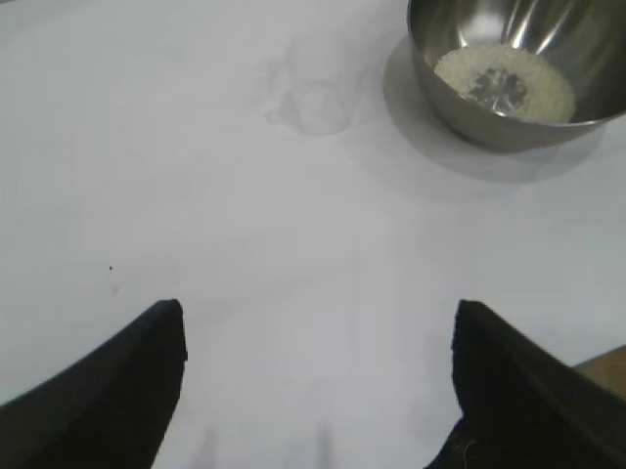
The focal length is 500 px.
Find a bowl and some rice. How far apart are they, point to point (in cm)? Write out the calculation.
Bowl: at (579, 34), depth ≈ 48.4 cm
Rice: at (514, 82), depth ≈ 49.8 cm
Offset across the image ≈ 7.0 cm
Depth offset = 49.8 - 48.4 = 1.4 cm
Straight-line distance = √(offset across the image² + depth offset²) = √(7.0² + 1.4²) = 7.1 cm
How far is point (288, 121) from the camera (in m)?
0.479
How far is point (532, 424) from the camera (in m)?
0.084
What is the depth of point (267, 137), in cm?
47.0
